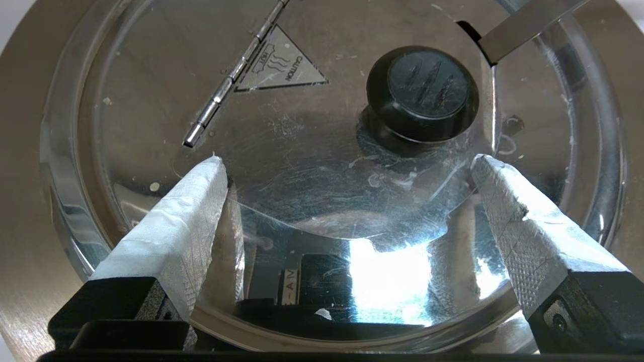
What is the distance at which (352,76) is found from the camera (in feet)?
0.48

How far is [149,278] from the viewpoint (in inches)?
3.04

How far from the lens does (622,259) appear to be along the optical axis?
0.398 feet

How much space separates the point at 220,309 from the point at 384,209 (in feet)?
0.23

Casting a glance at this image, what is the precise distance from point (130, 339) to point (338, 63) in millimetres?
129

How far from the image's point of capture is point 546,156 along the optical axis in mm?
134

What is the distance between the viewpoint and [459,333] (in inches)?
4.34

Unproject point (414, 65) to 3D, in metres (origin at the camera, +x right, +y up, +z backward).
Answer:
(0.035, 0.045, -0.123)

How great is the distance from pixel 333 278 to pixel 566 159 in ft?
0.35

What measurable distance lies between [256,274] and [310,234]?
0.079 feet

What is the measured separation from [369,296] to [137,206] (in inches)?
3.66

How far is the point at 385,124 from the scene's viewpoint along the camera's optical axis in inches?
4.76

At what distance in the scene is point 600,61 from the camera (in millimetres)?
150

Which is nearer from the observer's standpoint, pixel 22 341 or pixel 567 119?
pixel 22 341

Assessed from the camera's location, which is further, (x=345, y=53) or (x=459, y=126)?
(x=345, y=53)

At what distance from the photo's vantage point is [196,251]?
101mm

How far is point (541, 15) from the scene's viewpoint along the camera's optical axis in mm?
134

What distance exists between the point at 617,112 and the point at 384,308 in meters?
0.13

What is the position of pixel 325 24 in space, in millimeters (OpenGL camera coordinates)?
(2, 77, -157)

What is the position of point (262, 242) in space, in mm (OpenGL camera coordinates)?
(-22, -21, -121)
